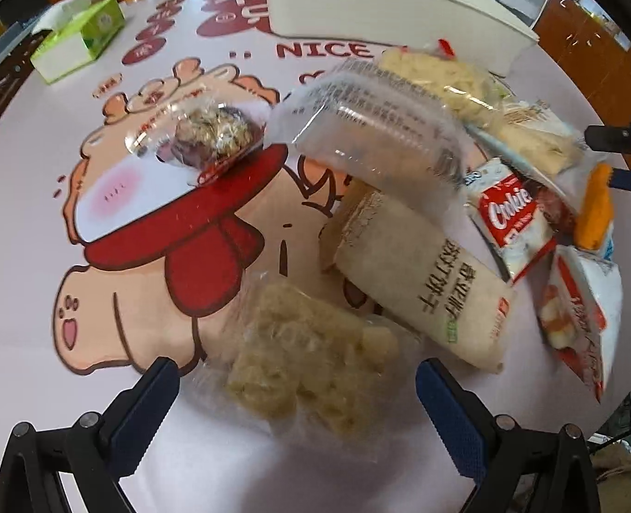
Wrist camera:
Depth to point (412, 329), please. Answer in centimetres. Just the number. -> 14.0
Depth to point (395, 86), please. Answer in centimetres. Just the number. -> 14.0
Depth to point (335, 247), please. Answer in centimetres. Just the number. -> 13.7
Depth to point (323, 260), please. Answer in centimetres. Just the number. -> 14.2
